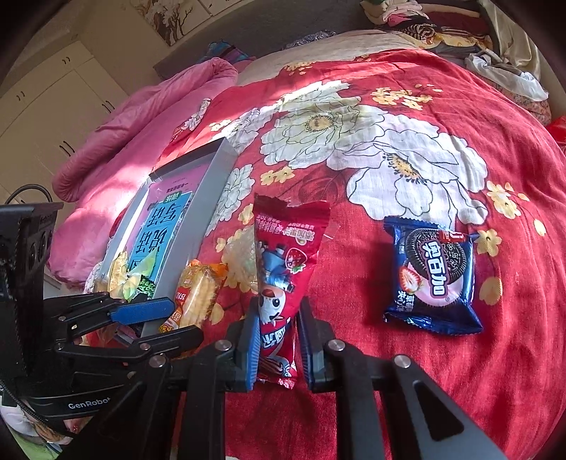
Operator: how far away is the surface at (373, 249) from the camera in this shot
Round it. Reply in plain English.
Robot: The image puts the surface at (373, 249) at a depth of 5 in.
Operator: Give an estimate of the distance between the surface at (373, 249) and the surface at (160, 229). Round it. Reply in plain English.
Robot: The Euclidean distance from the surface at (373, 249) to the surface at (160, 229) measures 11 in.
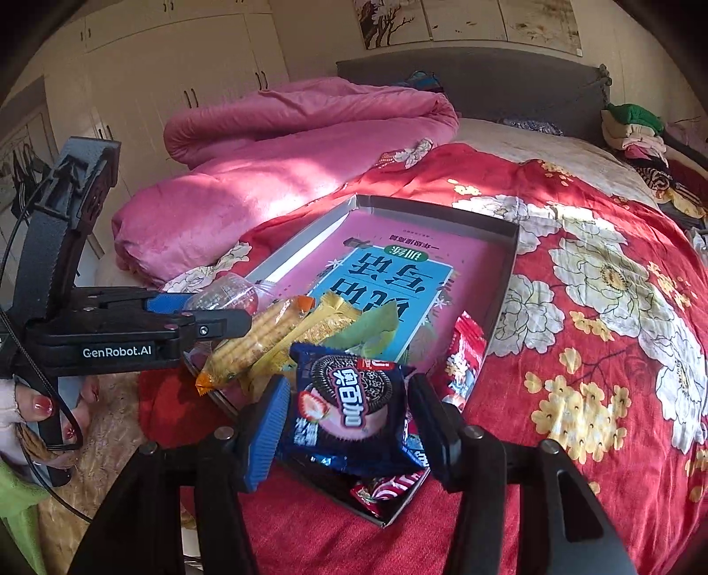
Operator: how far away is the surface at (434, 534) from the camera in this shot
Round it. Reply in plain English.
Robot: The image puts the surface at (434, 534) at a depth of 4 in.
Operator: Give an estimate of the distance between the surface at (419, 343) and the surface at (294, 453). Round it. Reply in plain English.
Robot: The Euclidean distance from the surface at (419, 343) to the surface at (294, 453) measures 5 in.
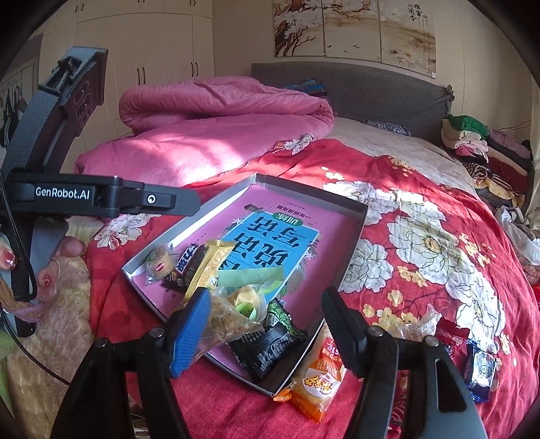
Operator: how far away is the surface at (102, 178) from the camera in this shot
Round it. Reply in plain English.
Robot: The image puts the surface at (102, 178) at a depth of 3 in.
Operator: Give an estimate of the distance between the surface at (152, 355) and the surface at (415, 334). Round it. Reply in plain English.
Robot: The Euclidean distance from the surface at (152, 355) to the surface at (415, 334) measures 8 in.
